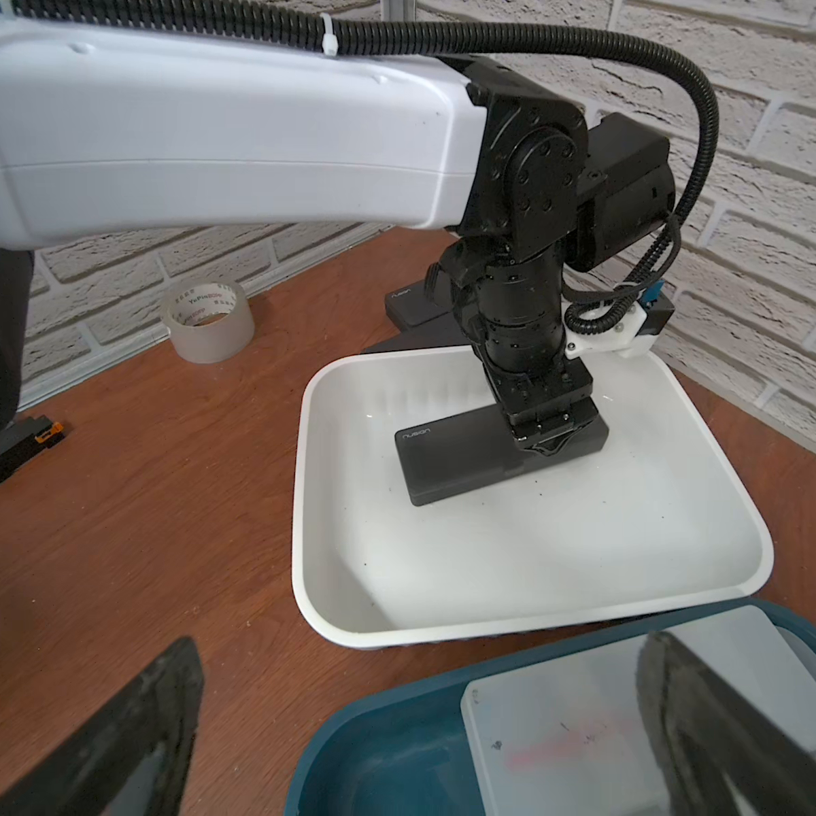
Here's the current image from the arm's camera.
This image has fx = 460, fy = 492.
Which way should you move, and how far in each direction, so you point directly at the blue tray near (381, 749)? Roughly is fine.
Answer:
30 mm to the left, 242 mm down
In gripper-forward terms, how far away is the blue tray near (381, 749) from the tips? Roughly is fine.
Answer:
roughly 114 mm
